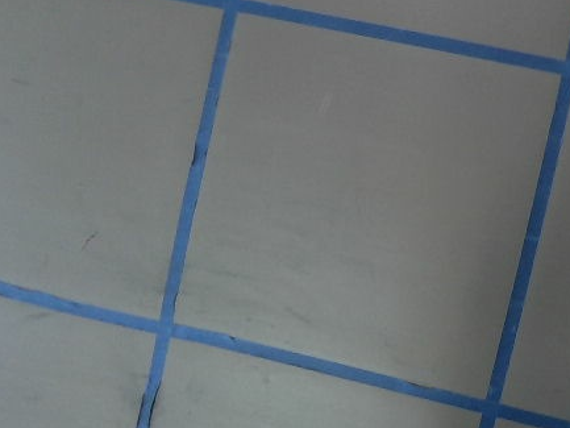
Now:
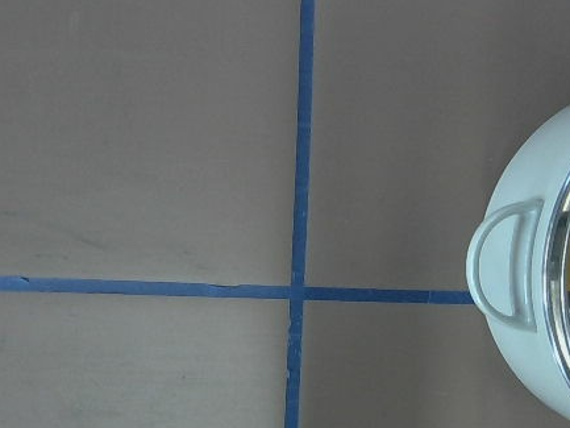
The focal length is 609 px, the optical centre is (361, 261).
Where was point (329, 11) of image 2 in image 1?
out of view
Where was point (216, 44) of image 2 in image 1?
[458, 144]
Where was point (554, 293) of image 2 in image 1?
out of view
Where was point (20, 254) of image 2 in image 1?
[232, 315]
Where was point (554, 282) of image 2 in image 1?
out of view
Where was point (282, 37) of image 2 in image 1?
[527, 146]
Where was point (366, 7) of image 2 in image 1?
out of view
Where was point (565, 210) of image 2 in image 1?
out of view
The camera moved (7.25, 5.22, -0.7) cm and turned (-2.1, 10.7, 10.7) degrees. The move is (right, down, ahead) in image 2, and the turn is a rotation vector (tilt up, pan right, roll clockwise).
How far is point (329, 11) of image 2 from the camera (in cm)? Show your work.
Match in image 1: out of view, so can't triangulate
Depth by eye ≈ 42.8 cm
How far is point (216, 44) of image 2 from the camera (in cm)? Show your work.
Match in image 1: (458, 144)
Lens distortion: small
Without the rotation = (458, 144) rotated by (2.1, -10.7, -10.7) degrees = (319, 116)
Parallax in x = 319 - 216 = 103 px
Pixels from centre = 319 - 361 = -42 px
Depth = (focal length · move right - pixels from centre · move ahead) / parallax = (609 · 7.25 - (-42) · (-0.7)) / 103 = (4415.25 - 29.4) / 103 = 4385.85 / 103 = 42.6 cm
